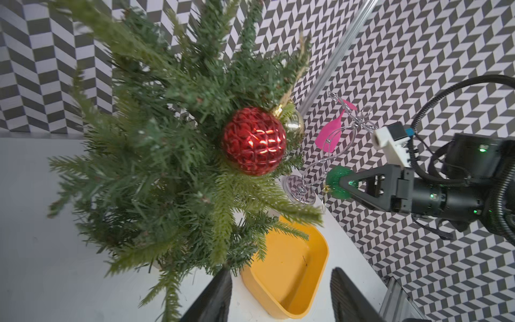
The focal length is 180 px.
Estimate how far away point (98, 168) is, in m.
0.133
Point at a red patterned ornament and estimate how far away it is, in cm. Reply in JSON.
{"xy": [254, 134], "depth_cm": 13.6}
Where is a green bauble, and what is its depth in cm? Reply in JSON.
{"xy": [338, 171], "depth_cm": 30.4}
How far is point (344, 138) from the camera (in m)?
0.730
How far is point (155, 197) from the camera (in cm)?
16.5
